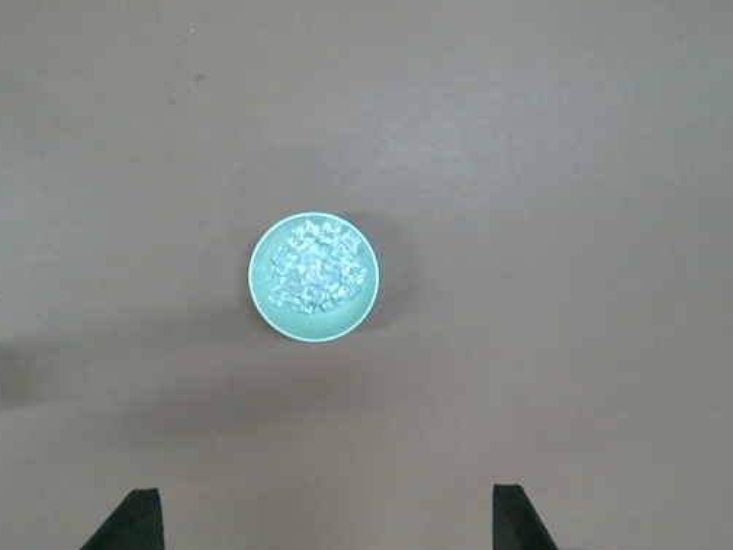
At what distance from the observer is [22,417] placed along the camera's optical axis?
0.648 meters

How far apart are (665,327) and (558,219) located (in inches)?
6.94

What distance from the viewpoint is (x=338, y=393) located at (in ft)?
2.111

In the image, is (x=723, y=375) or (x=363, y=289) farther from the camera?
(x=723, y=375)

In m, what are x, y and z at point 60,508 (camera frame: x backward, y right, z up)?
(-0.661, -0.369, -0.282)

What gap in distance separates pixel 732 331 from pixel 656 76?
29.8 cm

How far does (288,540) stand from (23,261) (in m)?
0.446

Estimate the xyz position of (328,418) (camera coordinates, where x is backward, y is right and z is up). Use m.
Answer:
(-0.647, -0.044, -0.167)

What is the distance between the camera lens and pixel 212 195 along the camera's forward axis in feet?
2.030

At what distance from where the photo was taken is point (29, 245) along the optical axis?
62.5 cm

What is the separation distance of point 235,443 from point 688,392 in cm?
52.9

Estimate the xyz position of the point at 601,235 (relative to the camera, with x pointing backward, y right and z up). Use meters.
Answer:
(-0.622, 0.260, 0.043)

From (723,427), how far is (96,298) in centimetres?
73.9

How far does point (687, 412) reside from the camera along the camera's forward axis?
25.37 inches

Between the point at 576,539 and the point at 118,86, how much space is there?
0.739 meters

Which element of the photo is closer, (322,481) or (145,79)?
(145,79)

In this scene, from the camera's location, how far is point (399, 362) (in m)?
0.639

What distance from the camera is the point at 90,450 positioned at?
652 mm

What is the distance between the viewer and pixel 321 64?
60.2cm

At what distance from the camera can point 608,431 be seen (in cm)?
64.7

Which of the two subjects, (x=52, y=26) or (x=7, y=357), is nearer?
(x=52, y=26)
